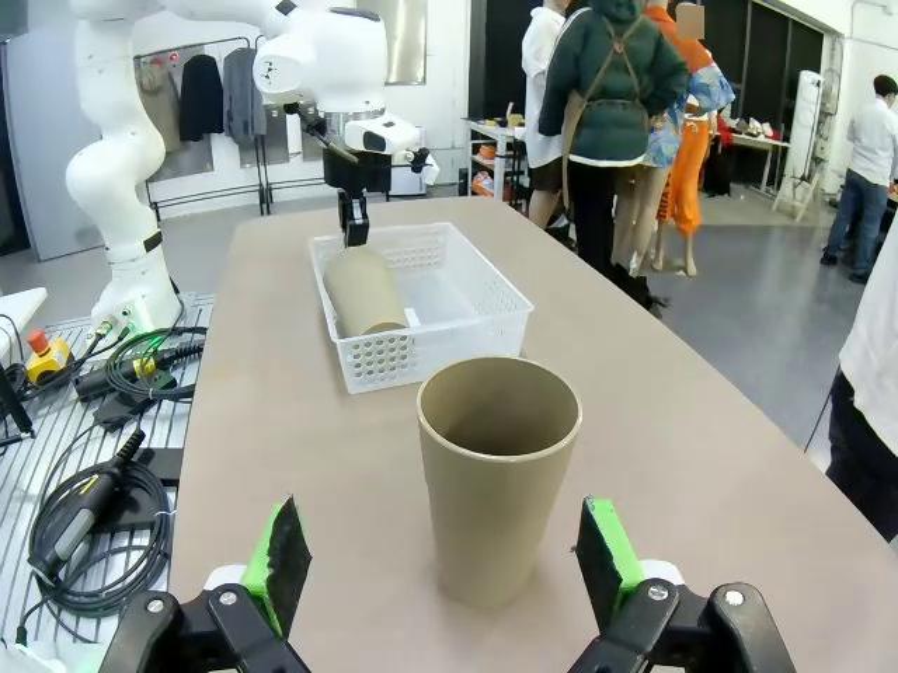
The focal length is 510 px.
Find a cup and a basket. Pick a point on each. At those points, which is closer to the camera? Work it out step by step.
Cup: at (500, 419), depth ≈ 31.2 cm
Basket: at (441, 302), depth ≈ 69.3 cm
Depths: 31.2 < 69.3
Closer: cup
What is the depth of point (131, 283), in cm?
80.4
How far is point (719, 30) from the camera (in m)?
3.790
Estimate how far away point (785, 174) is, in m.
4.667
